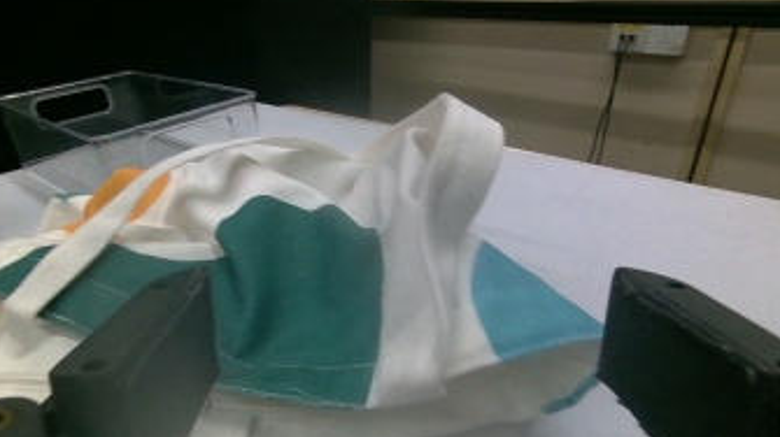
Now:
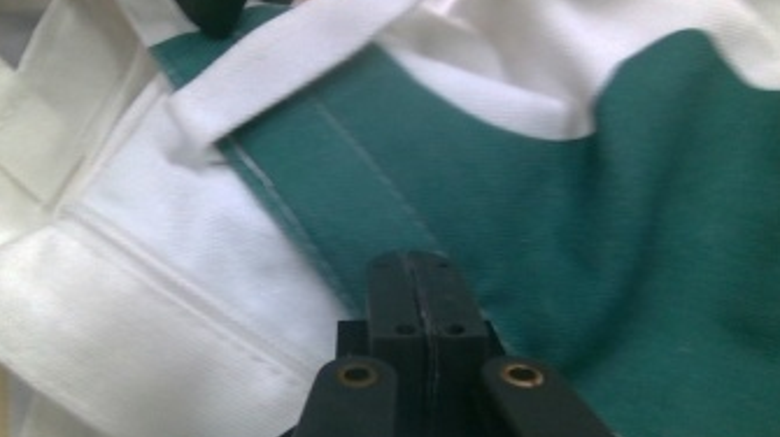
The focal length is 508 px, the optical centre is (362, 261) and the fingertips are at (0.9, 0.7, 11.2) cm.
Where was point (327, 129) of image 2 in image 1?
[96, 287]
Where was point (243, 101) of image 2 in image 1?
[48, 290]
